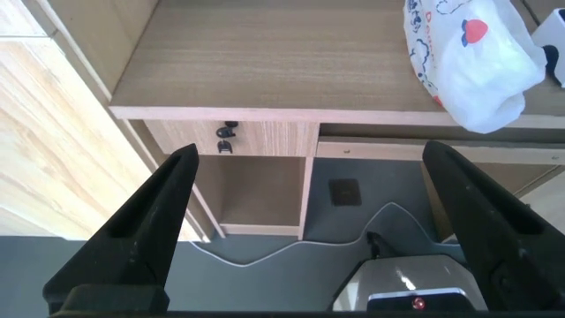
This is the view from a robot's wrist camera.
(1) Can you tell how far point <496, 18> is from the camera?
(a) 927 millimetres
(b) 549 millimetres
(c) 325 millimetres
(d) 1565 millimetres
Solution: (c) 325 millimetres
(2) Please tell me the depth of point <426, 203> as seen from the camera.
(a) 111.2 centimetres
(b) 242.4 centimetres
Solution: (a) 111.2 centimetres
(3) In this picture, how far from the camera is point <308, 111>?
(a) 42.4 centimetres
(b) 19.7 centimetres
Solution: (a) 42.4 centimetres
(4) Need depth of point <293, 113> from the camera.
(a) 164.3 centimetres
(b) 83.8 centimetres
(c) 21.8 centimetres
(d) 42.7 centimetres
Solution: (d) 42.7 centimetres
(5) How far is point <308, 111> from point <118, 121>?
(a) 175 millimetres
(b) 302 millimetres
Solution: (b) 302 millimetres
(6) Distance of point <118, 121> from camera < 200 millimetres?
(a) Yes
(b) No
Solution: (b) No
